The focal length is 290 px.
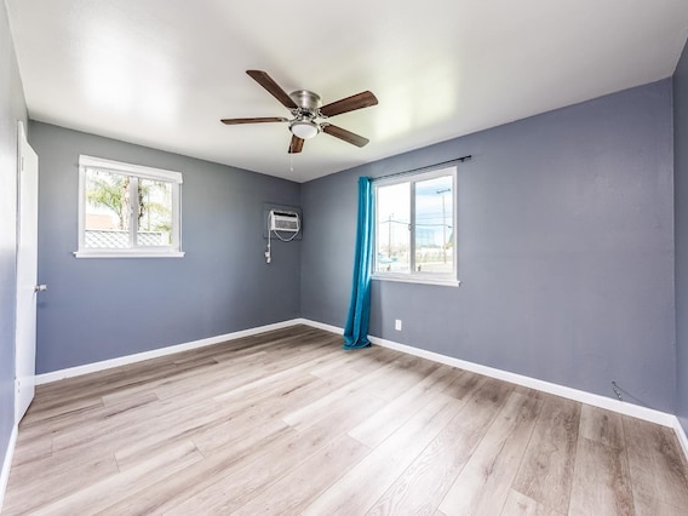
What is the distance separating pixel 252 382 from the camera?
2.66 metres

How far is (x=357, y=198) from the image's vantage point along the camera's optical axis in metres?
3.94

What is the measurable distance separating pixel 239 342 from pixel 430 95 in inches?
139

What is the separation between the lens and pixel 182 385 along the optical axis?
2.61 m

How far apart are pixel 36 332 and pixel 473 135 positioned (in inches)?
178

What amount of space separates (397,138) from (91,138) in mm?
3116

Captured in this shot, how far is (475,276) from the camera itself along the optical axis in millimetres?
2843

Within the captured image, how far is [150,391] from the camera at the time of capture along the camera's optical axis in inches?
98.8

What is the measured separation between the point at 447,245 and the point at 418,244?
381mm

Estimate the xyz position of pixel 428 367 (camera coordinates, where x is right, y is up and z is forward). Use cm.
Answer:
(89, -115, 297)

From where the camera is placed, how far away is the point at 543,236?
243cm

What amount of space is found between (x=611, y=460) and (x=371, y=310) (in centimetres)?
251

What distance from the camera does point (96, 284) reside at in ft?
9.77

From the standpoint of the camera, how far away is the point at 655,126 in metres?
1.97

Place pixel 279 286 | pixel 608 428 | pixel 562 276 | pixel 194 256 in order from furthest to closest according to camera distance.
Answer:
pixel 279 286 → pixel 194 256 → pixel 562 276 → pixel 608 428

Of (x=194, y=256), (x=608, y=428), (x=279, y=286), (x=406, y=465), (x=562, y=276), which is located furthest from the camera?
(x=279, y=286)

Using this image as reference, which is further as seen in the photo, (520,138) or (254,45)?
(520,138)

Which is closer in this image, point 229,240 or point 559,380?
point 559,380

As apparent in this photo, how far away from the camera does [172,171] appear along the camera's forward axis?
3463mm

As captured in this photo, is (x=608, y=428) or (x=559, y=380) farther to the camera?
(x=559, y=380)

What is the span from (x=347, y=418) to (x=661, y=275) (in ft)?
8.00

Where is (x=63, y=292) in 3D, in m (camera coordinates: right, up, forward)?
(-2.66, -0.33, 2.81)

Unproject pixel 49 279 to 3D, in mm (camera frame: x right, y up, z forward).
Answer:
(-2729, -198, 2741)
